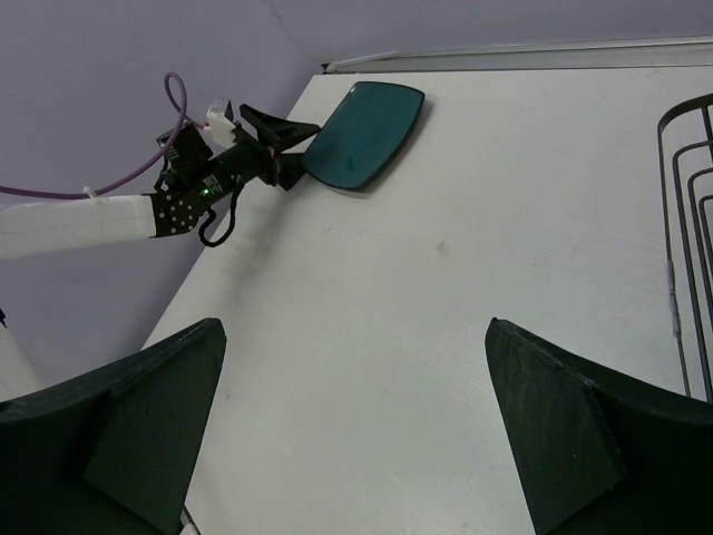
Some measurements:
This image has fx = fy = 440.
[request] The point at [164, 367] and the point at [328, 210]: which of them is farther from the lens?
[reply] the point at [328, 210]
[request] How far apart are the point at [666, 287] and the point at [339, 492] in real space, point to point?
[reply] 13.9 in
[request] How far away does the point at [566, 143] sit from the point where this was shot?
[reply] 18.4 in
